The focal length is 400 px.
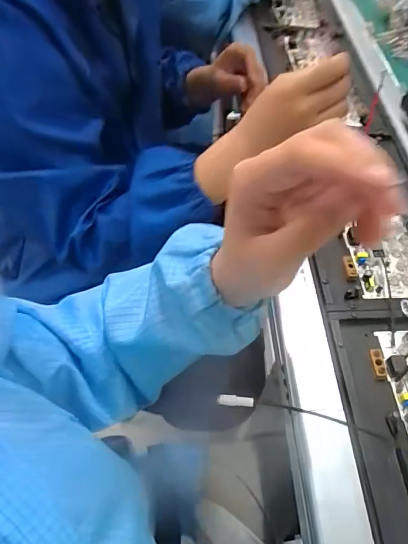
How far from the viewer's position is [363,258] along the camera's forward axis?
1.570 feet

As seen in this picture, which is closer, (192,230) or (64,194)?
(192,230)

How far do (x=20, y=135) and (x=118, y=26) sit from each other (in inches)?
9.49

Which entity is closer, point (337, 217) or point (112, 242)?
point (337, 217)

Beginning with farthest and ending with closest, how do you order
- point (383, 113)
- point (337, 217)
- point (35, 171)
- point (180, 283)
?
point (383, 113), point (35, 171), point (180, 283), point (337, 217)

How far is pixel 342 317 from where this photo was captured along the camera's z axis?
426 mm

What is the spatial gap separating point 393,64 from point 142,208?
26.13 inches

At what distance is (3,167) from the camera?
0.469 m

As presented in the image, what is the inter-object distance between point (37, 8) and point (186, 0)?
1.169ft

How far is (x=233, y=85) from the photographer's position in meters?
0.630

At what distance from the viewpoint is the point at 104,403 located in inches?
12.93

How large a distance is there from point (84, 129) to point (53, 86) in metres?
0.051

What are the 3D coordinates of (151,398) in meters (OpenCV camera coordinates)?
(-0.045, 0.122, 0.379)

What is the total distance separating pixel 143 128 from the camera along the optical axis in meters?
0.732

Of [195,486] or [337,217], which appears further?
[195,486]

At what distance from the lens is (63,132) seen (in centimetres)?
47.8

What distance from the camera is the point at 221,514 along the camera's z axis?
1.561 feet

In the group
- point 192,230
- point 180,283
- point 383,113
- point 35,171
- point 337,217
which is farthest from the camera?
point 383,113

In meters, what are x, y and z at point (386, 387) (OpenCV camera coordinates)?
(0.192, 0.121, 0.381)

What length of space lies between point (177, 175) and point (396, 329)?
0.307 metres

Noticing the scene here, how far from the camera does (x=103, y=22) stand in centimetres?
54.5

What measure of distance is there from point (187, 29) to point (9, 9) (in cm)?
48.1

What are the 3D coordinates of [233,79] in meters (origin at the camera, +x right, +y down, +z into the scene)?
(0.053, -0.287, 0.619)
